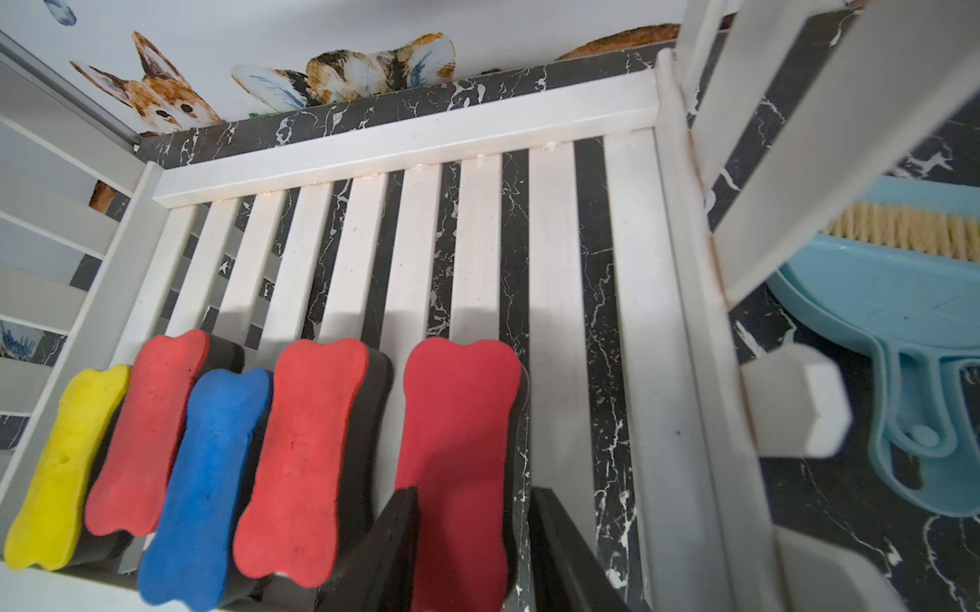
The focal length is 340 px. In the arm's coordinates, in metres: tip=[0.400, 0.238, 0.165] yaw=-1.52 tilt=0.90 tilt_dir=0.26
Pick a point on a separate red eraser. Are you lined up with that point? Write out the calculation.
Separate red eraser: at (124, 504)
Where the gripper would land if it went straight down: (477, 505)
Gap right in the picture: about -0.129 m
Gap up in the picture: about -0.003 m
Picture right, in the arm's axes = (cos(yaw), sin(yaw)) = (cos(-1.52), sin(-1.52)) = (0.051, -0.999)
Picture up, in the arm's axes = (-sin(yaw), cos(yaw)) = (0.999, 0.051)
Move = gap right * picture right + gap up * picture up = -0.129 * (0.051, -0.999) + (-0.003) * (0.999, 0.051) = (-0.010, 0.129) m
New position = tip + move = (0.400, 0.238) + (-0.010, 0.129) = (0.390, 0.367) m
Length of the move = sqrt((-0.010)^2 + 0.129^2) = 0.129 m
Lined up (within 0.02 m)? 0.129 >= 0.02, so no
